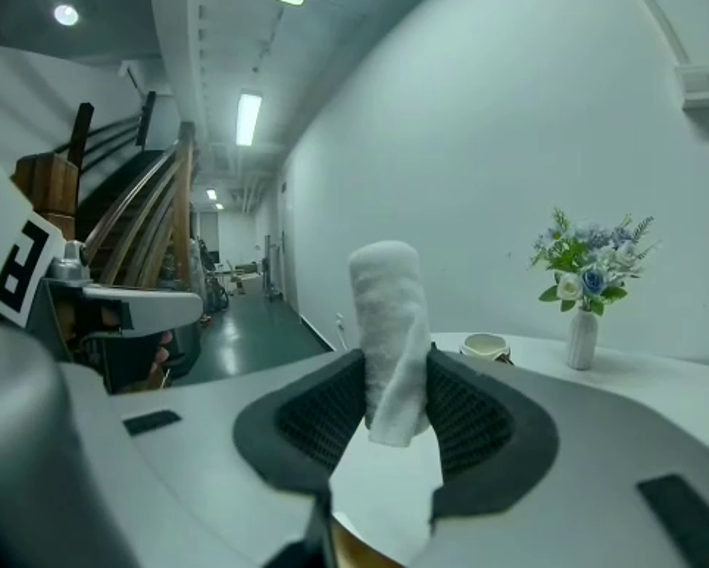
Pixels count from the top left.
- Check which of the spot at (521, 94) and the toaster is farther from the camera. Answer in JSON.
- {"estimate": null}
